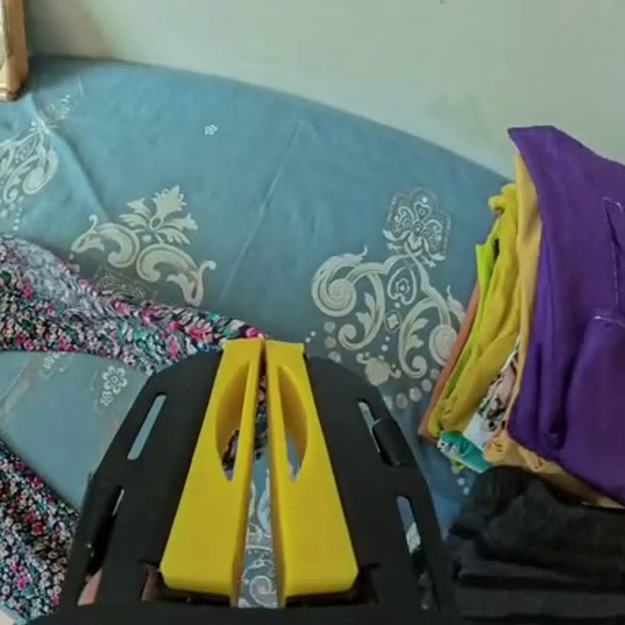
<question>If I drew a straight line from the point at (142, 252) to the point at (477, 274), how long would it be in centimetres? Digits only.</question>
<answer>45.6</answer>
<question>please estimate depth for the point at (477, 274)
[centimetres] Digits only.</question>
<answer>50.5</answer>
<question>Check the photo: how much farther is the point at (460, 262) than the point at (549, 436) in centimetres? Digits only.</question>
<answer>28.7</answer>
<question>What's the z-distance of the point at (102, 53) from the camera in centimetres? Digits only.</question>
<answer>62.5</answer>
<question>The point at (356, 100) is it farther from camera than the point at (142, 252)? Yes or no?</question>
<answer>yes</answer>
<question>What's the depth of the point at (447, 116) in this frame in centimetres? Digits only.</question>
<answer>53.3</answer>
